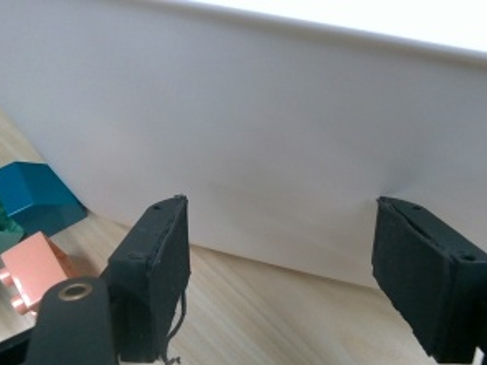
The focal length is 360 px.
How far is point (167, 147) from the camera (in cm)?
10.8
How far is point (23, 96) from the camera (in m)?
0.102
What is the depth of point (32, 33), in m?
0.081
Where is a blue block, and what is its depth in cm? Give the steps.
Location: (43, 205)
Endpoints: (8, 165), (60, 229)
Apparent size = √((60 − 8)² + (229 − 165)²) = 82 px
Real size ≈ 4.2 cm
Distance = focal length × real size / apparent size = 360 × 4.2 / 82 = 18.4 cm
